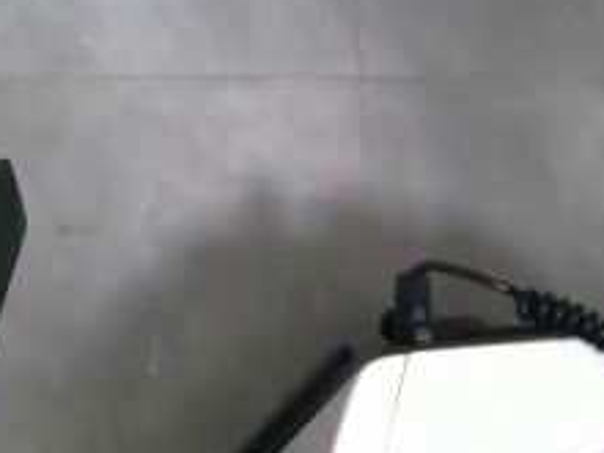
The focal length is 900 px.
Q: Need depth of the point at (x=350, y=270) from the camera. (Unit: m) Just the number.
A: 0.771
Q: Please determine how far apart the point at (x=322, y=108) and the point at (x=319, y=234) are. (Unit: m) Just the number.
A: 0.111
Q: depth from camera for the point at (x=248, y=45)
(Unit: m) Just the number.
A: 0.779
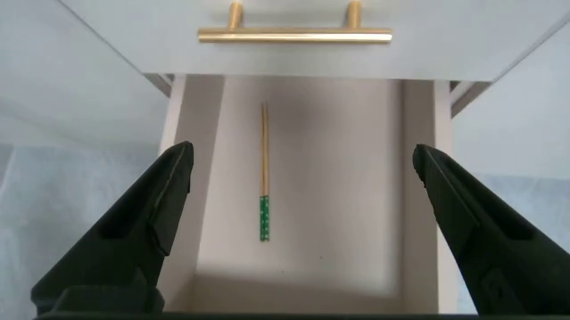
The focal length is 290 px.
Q: Need depth of the point at (x=216, y=192) from the camera. (Unit: m) Just the number.
A: 0.499
Q: Please determine how far apart the point at (x=216, y=192) and the point at (x=400, y=55) are. (Unit: m) Just the number.
A: 0.365
Q: depth from camera for the point at (x=319, y=288)
(Unit: m) Just the number.
A: 0.460
